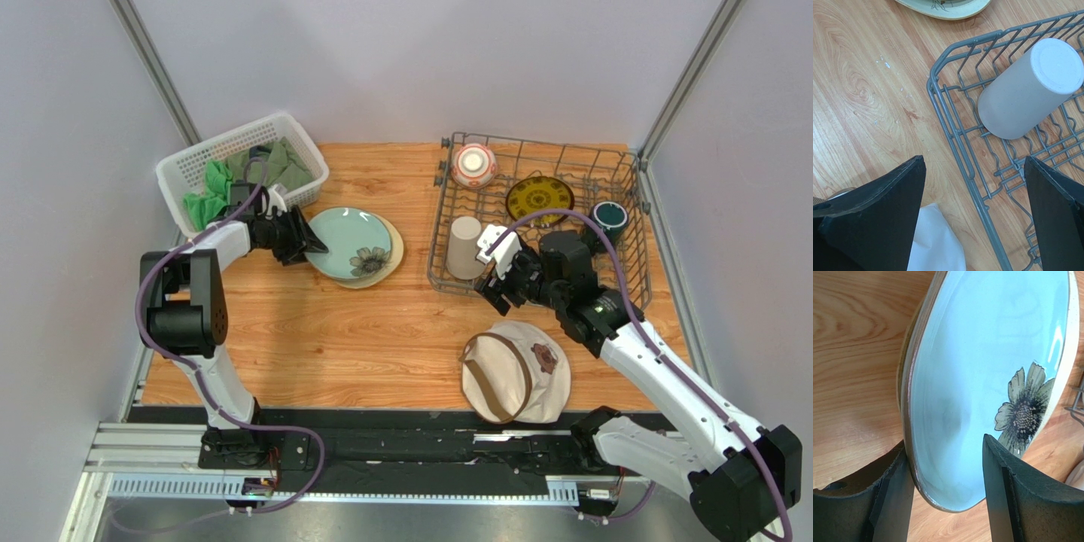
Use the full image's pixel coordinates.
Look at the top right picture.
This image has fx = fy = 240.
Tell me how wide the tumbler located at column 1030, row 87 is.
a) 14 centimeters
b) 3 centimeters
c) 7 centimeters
c
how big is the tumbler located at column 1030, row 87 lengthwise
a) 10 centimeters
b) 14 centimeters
b
